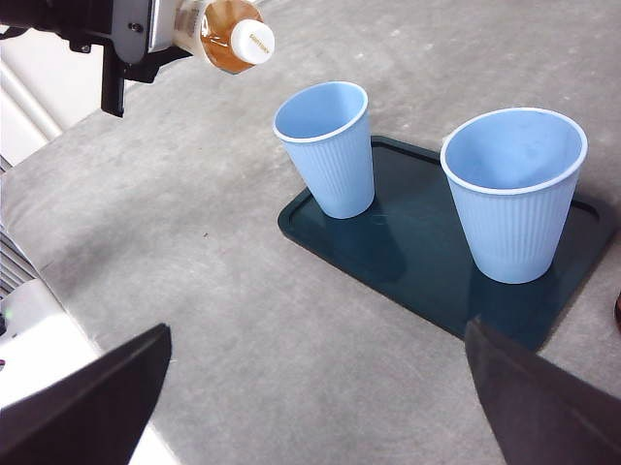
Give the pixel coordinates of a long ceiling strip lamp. I can't tell, because I don't see any long ceiling strip lamp.
